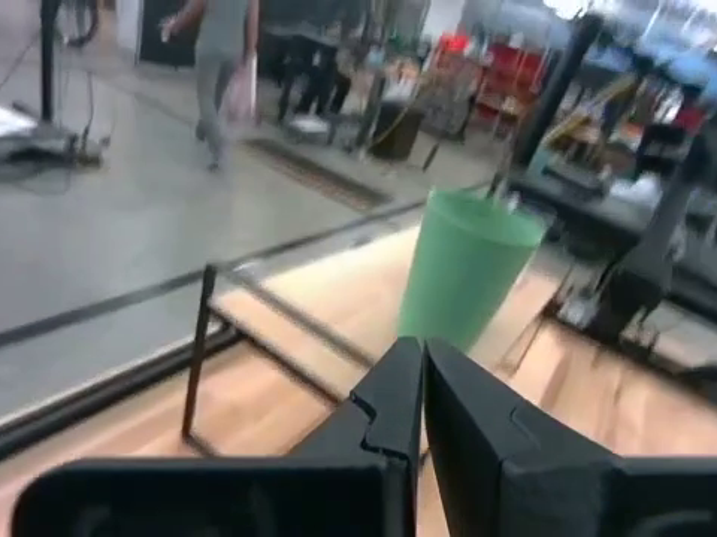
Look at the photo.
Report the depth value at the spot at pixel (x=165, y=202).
263 centimeters.
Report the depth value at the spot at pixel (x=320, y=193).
328 centimeters.
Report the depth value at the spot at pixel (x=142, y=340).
171 centimeters.
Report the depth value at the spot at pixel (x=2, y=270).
184 centimeters.
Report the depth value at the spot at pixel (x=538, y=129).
126 centimeters.
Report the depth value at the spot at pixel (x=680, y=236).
72 centimeters.
